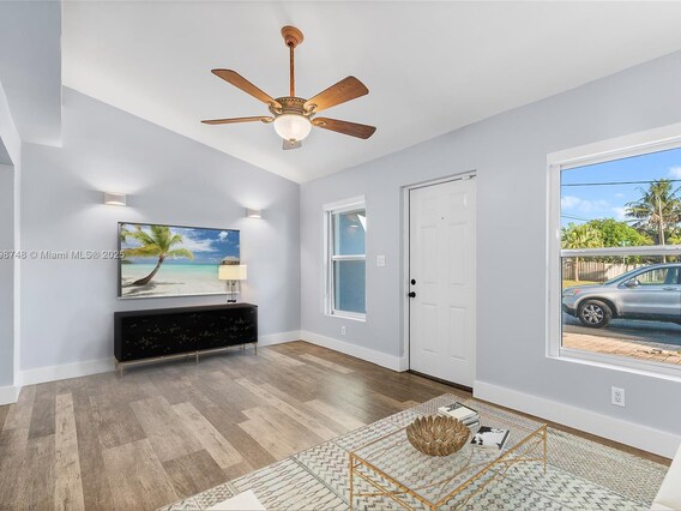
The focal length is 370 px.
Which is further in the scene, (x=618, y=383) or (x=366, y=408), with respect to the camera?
(x=366, y=408)

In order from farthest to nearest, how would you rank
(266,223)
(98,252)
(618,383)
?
(266,223)
(98,252)
(618,383)

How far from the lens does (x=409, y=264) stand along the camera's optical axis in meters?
4.17

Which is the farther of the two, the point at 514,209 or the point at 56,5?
the point at 514,209

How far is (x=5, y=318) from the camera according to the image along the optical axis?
343 centimetres

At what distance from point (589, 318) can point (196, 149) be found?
15.8 ft

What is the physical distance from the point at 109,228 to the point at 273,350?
2520mm

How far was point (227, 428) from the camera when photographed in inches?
109

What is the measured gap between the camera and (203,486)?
209 cm

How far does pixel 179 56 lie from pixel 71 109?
5.92 ft

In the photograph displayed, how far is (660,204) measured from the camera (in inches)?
93.4

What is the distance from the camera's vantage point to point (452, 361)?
3.69 meters

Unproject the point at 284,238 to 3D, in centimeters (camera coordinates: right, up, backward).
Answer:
(-86, 27, -572)

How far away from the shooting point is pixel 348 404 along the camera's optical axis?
10.5 ft

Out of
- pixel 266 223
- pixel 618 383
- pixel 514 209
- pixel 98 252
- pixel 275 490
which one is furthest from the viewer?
pixel 266 223

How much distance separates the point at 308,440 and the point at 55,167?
3.91m

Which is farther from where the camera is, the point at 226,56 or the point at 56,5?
the point at 226,56

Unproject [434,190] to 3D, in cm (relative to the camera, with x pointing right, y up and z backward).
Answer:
(102, 70, -389)

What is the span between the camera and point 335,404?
3.19m

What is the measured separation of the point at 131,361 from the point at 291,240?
2.68 m

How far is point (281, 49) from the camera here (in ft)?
9.56

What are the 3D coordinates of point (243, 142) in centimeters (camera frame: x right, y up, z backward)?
(-124, 146, -477)

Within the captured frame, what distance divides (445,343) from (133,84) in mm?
4182
